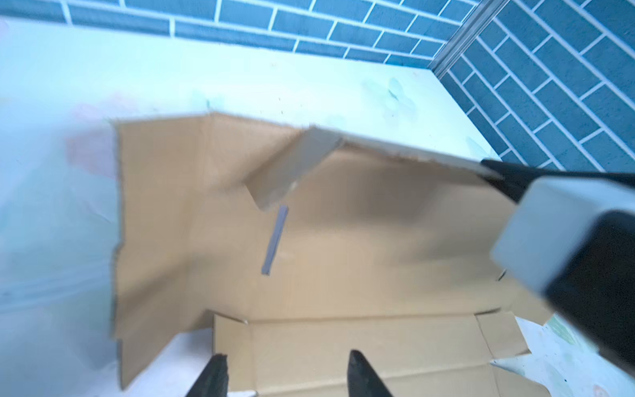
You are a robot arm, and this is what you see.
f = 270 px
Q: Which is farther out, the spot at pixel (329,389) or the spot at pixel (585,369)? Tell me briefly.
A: The spot at pixel (585,369), I'd say.
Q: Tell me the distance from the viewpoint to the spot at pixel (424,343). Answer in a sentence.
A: Its depth is about 274 mm.
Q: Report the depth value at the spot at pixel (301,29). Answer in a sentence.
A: I'd say 494 mm.
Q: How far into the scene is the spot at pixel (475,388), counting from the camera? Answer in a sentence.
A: It's roughly 286 mm from the lens.
